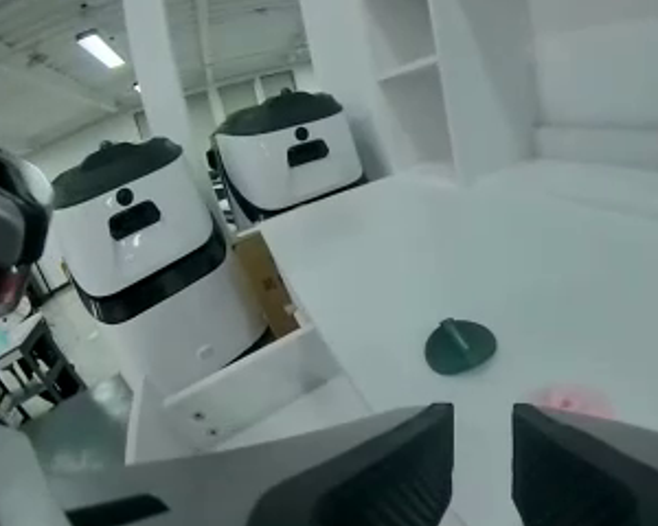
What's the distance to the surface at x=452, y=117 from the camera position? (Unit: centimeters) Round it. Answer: 54 cm
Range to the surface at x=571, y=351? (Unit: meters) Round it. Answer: 0.19 m
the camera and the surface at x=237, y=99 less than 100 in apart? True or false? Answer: false
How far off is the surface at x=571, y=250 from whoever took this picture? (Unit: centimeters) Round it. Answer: 28 cm
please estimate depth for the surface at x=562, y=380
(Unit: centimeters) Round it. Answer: 17 cm
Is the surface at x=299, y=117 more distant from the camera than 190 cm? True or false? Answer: false
